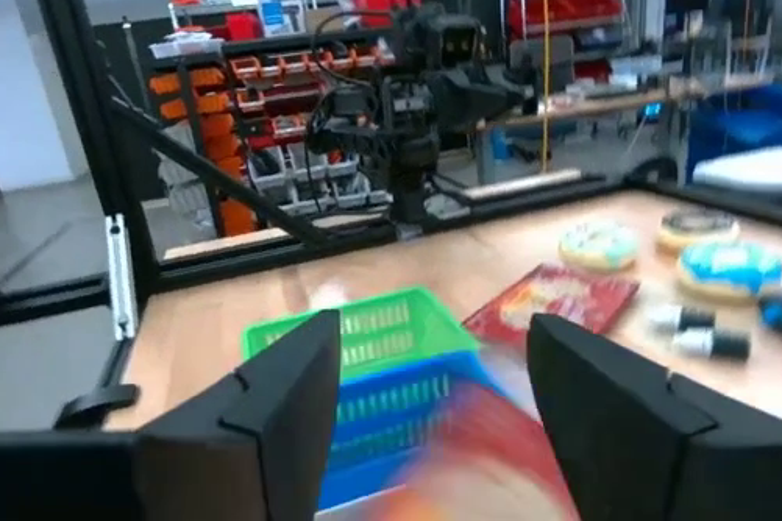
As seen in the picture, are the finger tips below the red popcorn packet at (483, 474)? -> no
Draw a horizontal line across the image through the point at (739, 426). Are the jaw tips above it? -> yes
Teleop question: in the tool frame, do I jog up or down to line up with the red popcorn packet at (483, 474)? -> down
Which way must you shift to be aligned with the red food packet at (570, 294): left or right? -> right
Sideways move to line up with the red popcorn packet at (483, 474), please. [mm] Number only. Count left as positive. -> -46
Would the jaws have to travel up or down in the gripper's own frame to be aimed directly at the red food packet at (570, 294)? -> down
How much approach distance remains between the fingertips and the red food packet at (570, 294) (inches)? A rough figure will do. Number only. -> 13
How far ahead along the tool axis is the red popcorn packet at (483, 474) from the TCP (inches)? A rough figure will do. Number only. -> 5
